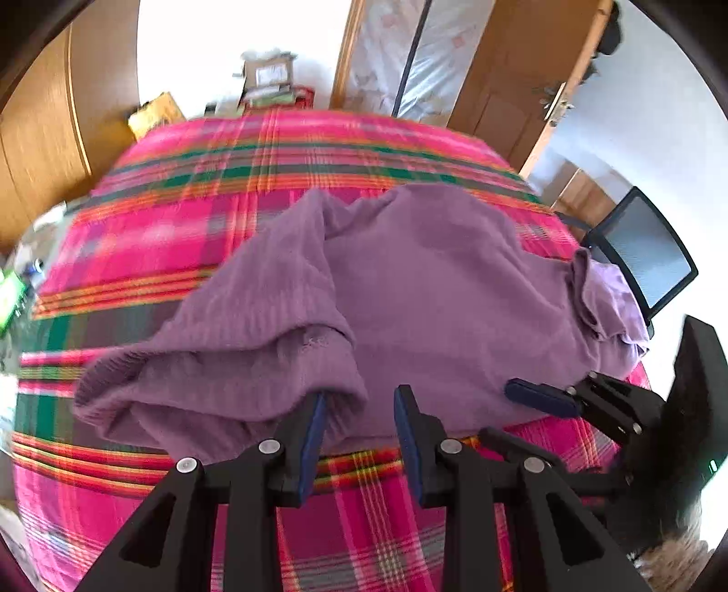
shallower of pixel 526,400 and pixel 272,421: Pixel 272,421
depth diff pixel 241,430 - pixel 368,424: -3cm
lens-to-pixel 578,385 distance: 15cm
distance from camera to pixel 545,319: 21cm
